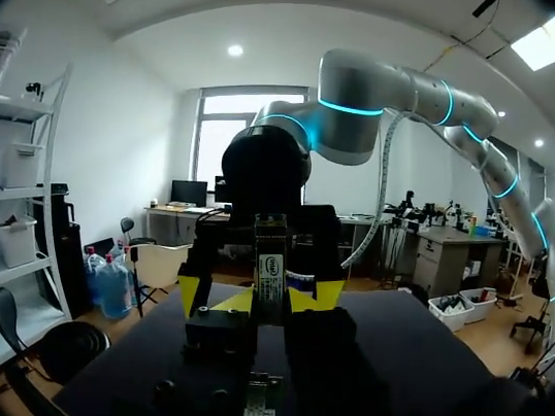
From the lens, the spot at pixel x=276, y=70 is about 2.39 meters away.
Looking at the spot at pixel x=214, y=31 and the spot at pixel x=383, y=239, the camera sits closer to the spot at pixel x=214, y=31.
The z-distance from the camera to the spot at pixel x=397, y=89 is 0.24 meters.
The depth of the spot at pixel x=435, y=91 is 0.25 meters.
The estimated distance from the spot at pixel x=276, y=70 to the spot at pixel x=116, y=126 is 2.06 meters.
In the depth comparison of the spot at pixel x=85, y=208 and the spot at pixel x=116, y=126, the closer one is the spot at pixel x=85, y=208.
In the real scene, the spot at pixel x=85, y=208 and the spot at pixel x=383, y=239 are separated by 3.32 meters, point to point.
